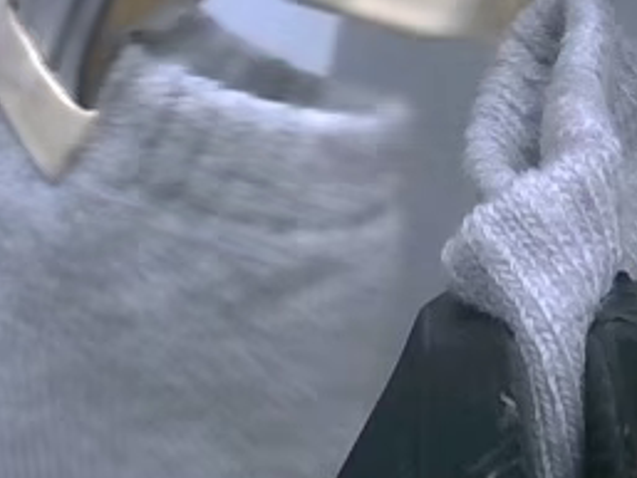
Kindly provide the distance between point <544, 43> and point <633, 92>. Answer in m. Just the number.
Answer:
0.012
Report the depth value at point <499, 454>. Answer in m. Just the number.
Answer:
0.064
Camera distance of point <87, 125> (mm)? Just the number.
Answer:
112
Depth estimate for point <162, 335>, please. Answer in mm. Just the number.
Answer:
109
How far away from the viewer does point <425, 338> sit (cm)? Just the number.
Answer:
7.6
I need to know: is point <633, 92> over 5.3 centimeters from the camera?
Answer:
yes
